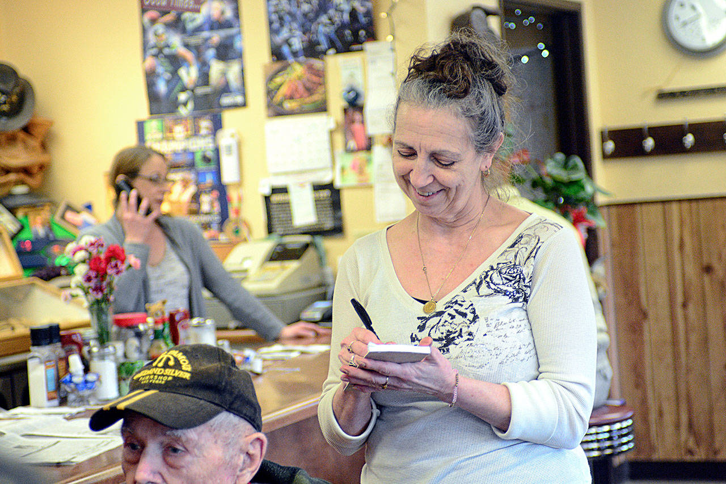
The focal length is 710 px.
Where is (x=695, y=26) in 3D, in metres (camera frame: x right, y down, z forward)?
(1.89, -1.22, 4.02)

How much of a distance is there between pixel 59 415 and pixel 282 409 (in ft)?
2.01

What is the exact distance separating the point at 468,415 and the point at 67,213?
3.99 metres

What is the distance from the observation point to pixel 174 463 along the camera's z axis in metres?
1.07

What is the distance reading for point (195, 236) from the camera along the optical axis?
3.09 meters

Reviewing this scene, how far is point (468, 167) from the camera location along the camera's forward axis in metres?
1.43

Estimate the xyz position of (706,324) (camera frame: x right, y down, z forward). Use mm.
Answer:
(1870, 450, 3855)

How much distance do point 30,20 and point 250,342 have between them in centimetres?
321

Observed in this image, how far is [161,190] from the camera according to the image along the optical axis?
294cm

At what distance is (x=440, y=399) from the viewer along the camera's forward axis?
49.9 inches

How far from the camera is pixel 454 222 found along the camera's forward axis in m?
1.53

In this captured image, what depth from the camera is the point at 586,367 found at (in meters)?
1.34

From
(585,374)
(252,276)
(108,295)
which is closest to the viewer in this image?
(585,374)

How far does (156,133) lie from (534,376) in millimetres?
3678

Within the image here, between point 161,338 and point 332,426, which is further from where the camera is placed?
point 161,338

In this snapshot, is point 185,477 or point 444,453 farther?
point 444,453

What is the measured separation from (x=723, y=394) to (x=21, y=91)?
453cm

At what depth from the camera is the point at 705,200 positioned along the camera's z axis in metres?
3.87

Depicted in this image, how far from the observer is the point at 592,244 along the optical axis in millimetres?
4082

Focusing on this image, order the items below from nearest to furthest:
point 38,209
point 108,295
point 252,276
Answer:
1. point 108,295
2. point 252,276
3. point 38,209

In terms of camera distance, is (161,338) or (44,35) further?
(44,35)

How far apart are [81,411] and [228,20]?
286 cm

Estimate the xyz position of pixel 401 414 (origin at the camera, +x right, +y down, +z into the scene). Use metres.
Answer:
(0.08, 0.34, 1.41)
